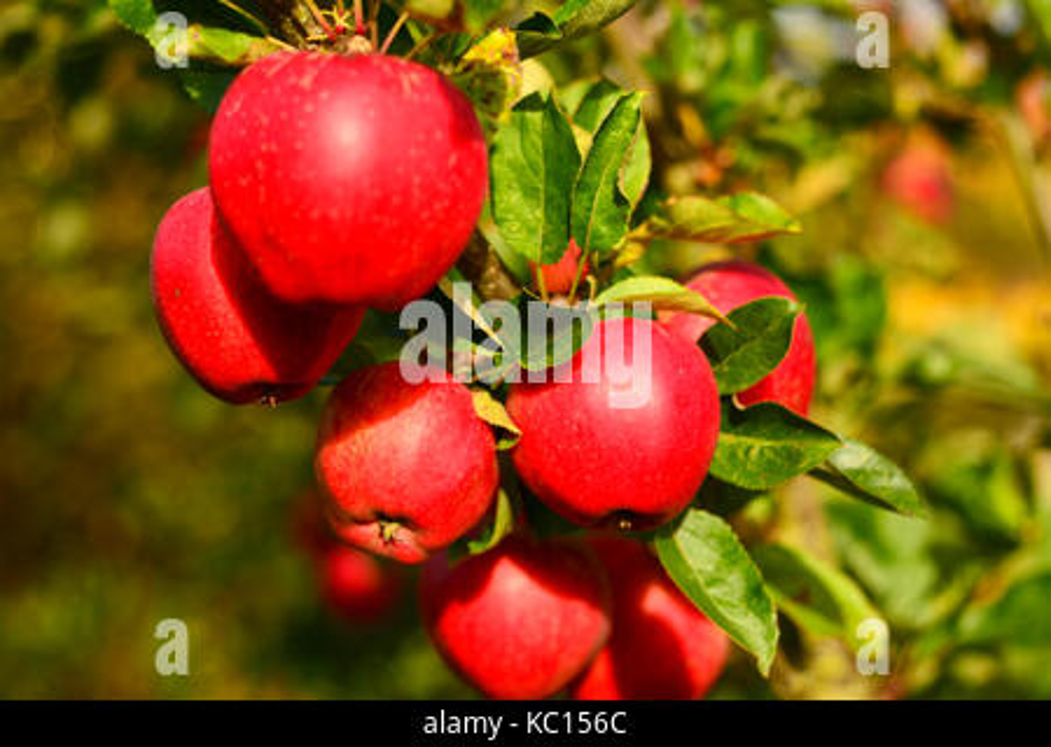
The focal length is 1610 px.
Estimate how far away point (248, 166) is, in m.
0.428
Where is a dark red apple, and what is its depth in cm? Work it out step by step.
Pixel: (349, 176)
Edge pixels: (216, 122), (472, 225)
Span in the image = sqrt((472 - 216)**2 + (225 - 122)**2) = 276 px
Real span ~ 7.4 cm
Distance = focal length * real span / span in the image = 1610 * 7.4 / 276 = 43.2 cm
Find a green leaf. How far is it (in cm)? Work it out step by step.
Pixel: (533, 180)
Edge pixels: (533, 260), (536, 94)
Span in the image = sqrt((536 - 533)**2 + (260 - 94)**2) = 166 px
Real span ~ 5.1 cm
Distance = focal length * real span / span in the image = 1610 * 5.1 / 166 = 49.5 cm
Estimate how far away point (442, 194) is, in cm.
43.4
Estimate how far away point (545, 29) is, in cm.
46.8
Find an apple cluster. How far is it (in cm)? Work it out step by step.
Pixel: (423, 449)
Edge pixels: (223, 103), (704, 692)
Span in the image = sqrt((704 - 223)**2 + (692 - 103)**2) = 760 px
Real span ~ 22.5 cm
Distance = focal length * real span / span in the image = 1610 * 22.5 / 760 = 47.7 cm
